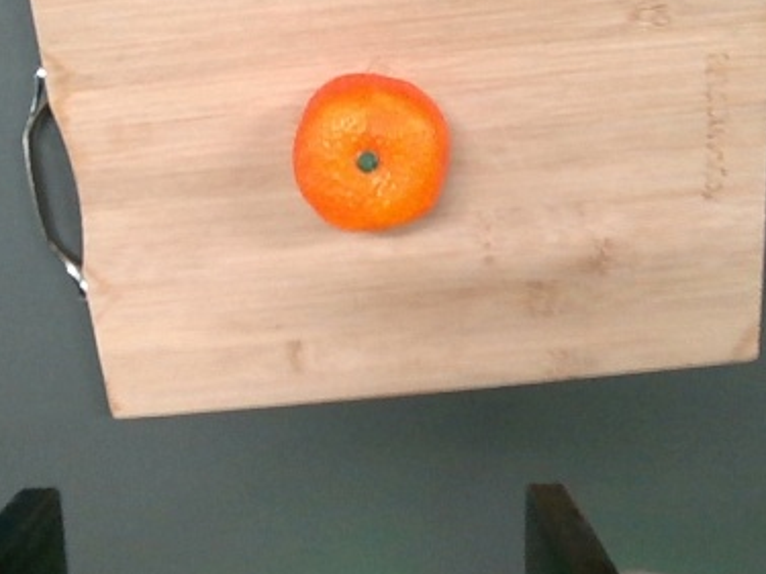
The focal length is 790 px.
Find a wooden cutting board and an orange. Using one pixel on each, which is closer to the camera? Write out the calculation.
Wooden cutting board: pixel (583, 9), depth ≈ 35.4 cm
Orange: pixel (370, 156), depth ≈ 31.4 cm
Depths: 31.4 < 35.4
Answer: orange
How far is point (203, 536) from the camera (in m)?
0.437
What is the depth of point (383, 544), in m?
0.439
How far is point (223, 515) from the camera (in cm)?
43.3
